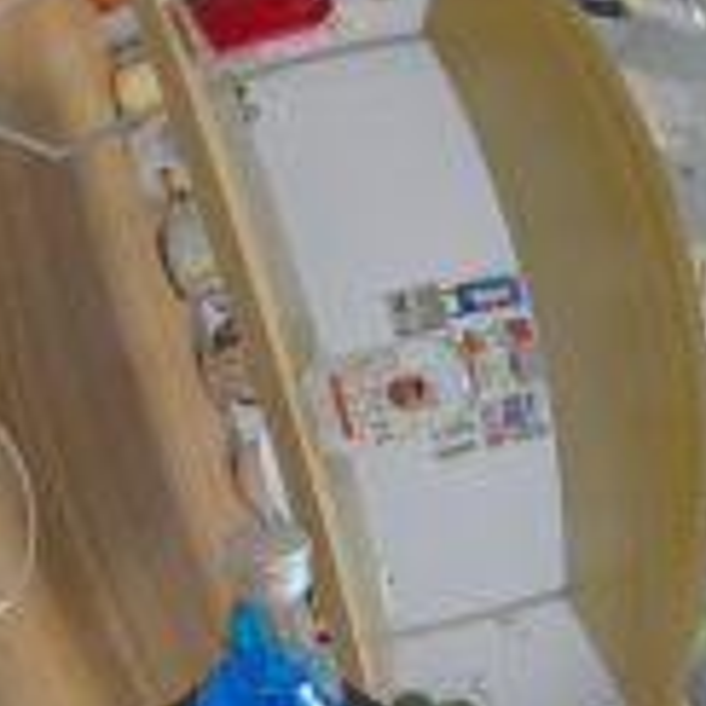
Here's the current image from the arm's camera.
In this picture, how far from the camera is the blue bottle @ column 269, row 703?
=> 0.085 meters
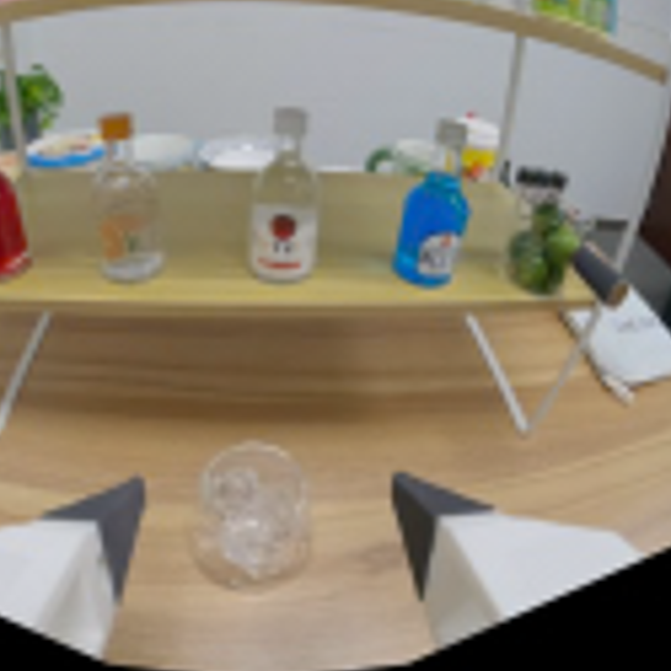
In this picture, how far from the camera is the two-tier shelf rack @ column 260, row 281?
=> 0.275 meters
